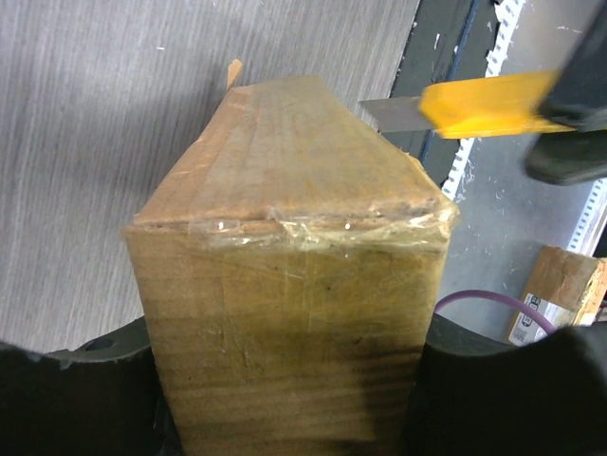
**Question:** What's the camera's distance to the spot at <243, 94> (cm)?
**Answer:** 14.7 cm

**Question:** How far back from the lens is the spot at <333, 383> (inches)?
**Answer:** 2.8 in

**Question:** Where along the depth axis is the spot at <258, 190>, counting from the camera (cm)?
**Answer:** 6.2 cm

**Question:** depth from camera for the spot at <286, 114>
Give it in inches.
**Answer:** 4.3 in

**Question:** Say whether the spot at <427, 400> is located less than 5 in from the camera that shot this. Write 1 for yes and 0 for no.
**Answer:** 1

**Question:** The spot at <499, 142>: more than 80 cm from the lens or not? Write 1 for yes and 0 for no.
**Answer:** 0

